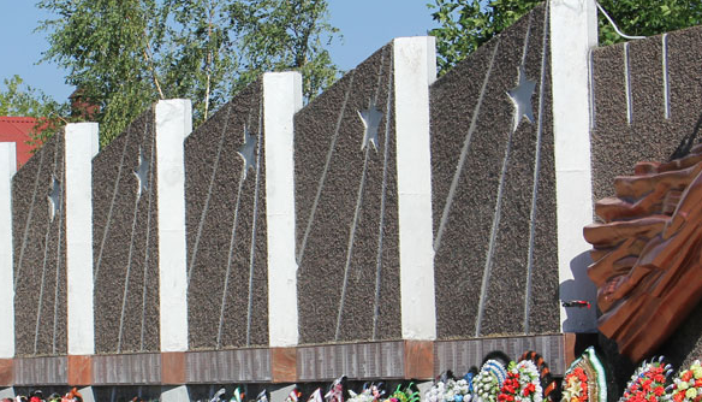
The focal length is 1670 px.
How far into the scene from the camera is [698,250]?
12.3m

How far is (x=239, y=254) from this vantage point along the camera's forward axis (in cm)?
1826

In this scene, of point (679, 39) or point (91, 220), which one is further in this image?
point (91, 220)

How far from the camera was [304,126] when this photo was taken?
691 inches

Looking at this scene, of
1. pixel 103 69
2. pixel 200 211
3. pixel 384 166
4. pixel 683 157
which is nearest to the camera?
pixel 683 157

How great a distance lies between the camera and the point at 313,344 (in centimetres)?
1697

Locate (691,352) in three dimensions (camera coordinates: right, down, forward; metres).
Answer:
(2.55, 1.14, 12.72)

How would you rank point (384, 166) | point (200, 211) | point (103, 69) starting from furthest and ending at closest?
point (103, 69)
point (200, 211)
point (384, 166)

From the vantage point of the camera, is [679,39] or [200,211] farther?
[200,211]

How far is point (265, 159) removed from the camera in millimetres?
17754

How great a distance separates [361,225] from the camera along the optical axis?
16.3 meters

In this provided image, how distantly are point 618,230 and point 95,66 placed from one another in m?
26.5

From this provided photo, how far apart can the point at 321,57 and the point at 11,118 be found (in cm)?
1065

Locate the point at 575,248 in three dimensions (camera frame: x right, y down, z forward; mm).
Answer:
(1799, 388, 13643)

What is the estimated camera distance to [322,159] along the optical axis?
17.1 m

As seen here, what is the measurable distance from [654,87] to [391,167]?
3.23 metres

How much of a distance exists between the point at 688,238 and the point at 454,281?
324 cm

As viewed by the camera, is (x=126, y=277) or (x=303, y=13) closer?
(x=126, y=277)

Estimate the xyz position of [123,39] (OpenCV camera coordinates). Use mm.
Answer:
(-5078, -3610, 37153)

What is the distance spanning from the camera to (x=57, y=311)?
2207cm

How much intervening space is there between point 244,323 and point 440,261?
3.44 metres

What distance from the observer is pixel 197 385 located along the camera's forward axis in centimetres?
1904

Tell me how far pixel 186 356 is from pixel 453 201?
5.13m
